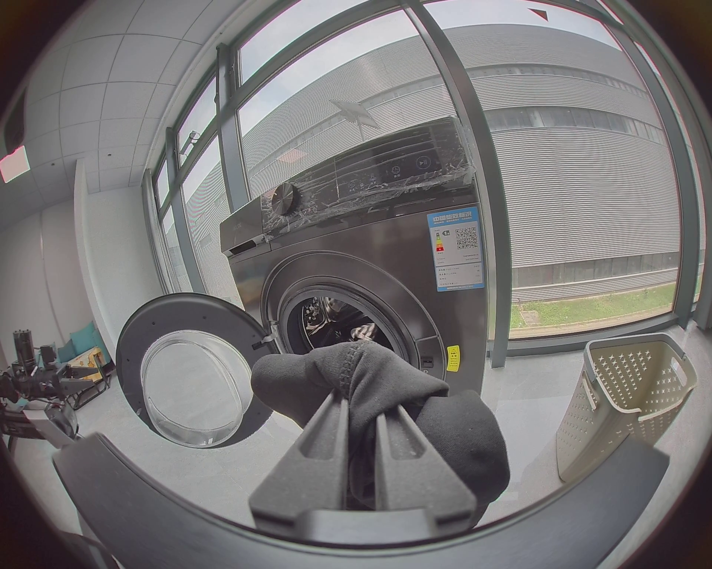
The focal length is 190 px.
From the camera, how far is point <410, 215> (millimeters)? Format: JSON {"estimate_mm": 249}
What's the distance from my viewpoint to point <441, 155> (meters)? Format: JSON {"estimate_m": 0.202}
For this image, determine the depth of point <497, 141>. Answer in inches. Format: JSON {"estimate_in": 22.3}
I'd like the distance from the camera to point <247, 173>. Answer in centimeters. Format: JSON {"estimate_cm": 122.5}
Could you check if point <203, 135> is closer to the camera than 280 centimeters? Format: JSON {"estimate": true}
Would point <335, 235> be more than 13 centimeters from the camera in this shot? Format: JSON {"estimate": true}
